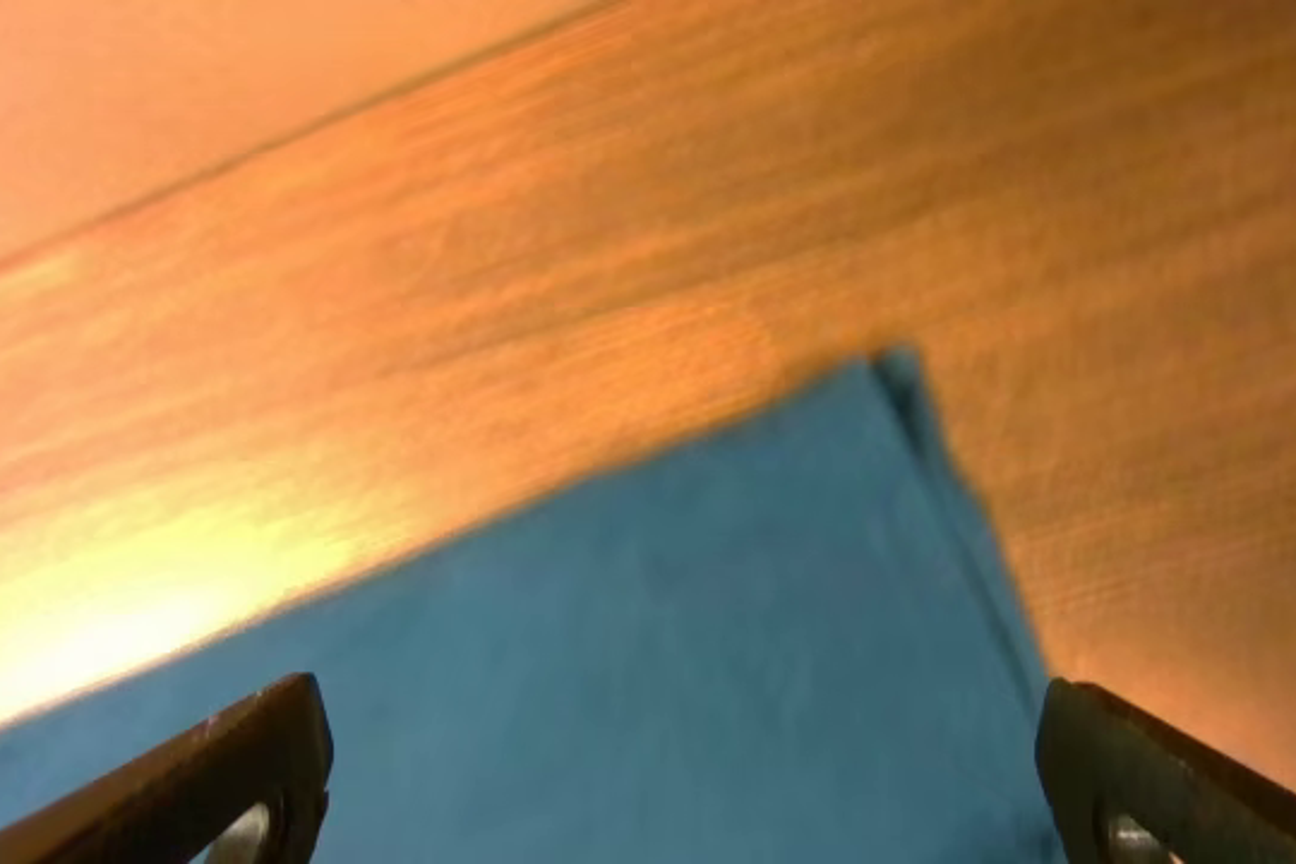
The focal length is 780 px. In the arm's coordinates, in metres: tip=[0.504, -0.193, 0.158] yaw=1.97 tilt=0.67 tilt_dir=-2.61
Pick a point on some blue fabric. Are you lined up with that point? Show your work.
Blue fabric: at (704, 670)
Where the gripper would land, going straight down: (754, 656)
Error right in the image ≈ -0.016 m
Error up in the image ≈ -0.004 m
Image right, in the arm's axes = (cos(yaw), sin(yaw)) = (cos(1.97), sin(1.97)) = (-0.389, 0.921)
Image up, in the arm's axes = (-sin(yaw), cos(yaw)) = (-0.921, -0.389)
Move = error right × image right + error up × image up = -0.016 × (-0.389, 0.921) + (-0.004) × (-0.921, -0.389) = (0.010, -0.013) m
New position = tip + move = (0.504, -0.193) + (0.010, -0.013) = (0.514, -0.206) m
Distance to move = √(0.010² + (-0.013)²) = 0.016 m
Lined up (within 0.02 m)? 0.016 < 0.02, so yes
